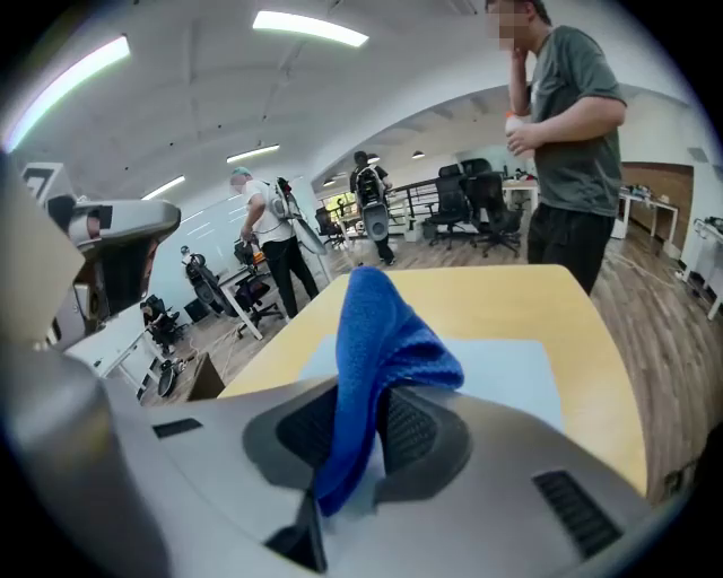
Q: What is the direct line distance between pixel x=446, y=301 and pixel x=276, y=193? [cm] Use a full sentence.
A: The 3D distance between pixel x=446, y=301 and pixel x=276, y=193 comes to 156 cm.
Q: From where this photo was taken, how far away is pixel x=275, y=260? [cm] Use a full sentence.
A: Relative to the camera, pixel x=275, y=260 sits at a depth of 145 cm.
Q: How far do you reckon pixel x=425, y=244 is from pixel x=294, y=176? [cm] Use a full sentence.
A: distance from pixel x=425, y=244 to pixel x=294, y=176 is roughly 447 cm
Q: checking depth order, pixel x=425, y=244 or pixel x=276, y=193 nearer the camera? Use a full sentence.
A: Depth-wise, of pixel x=425, y=244 and pixel x=276, y=193, the nearer is pixel x=276, y=193.
Q: what is distance of pixel x=209, y=242 to the camera
[cm] Use a full sentence.
A: In this image, the depth of pixel x=209, y=242 is roughly 345 cm.
Q: Let me know the depth of pixel x=294, y=176. [cm] Use a full sentence.
A: Pixel x=294, y=176 appears at a camera distance of 440 cm.
